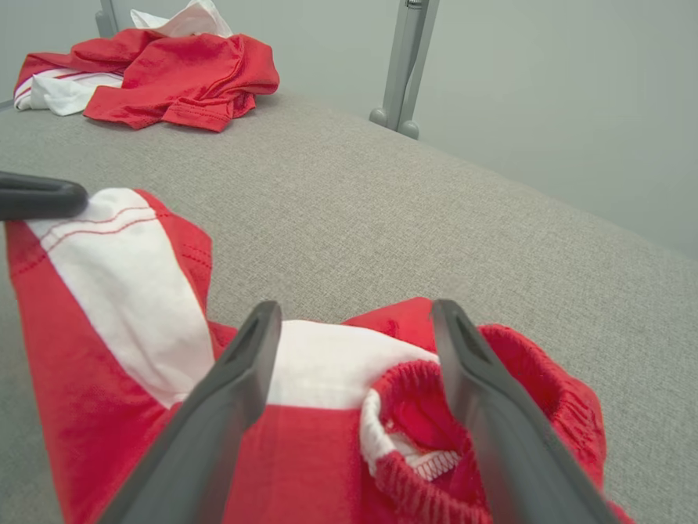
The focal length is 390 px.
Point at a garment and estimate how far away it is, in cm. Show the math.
Location: (198, 76)
Endpoints: (20, 72), (277, 86)
Size in pixels = sqrt((277 - 20)^2 + (86 - 72)^2) = 257 px
True size ≈ 27.0 cm
Distance from the camera = focal length * true size / size in pixels = 390 * 27.0 / 257 = 41.0 cm
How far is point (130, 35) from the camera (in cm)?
39.9
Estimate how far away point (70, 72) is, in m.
0.398
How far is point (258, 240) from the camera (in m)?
0.265
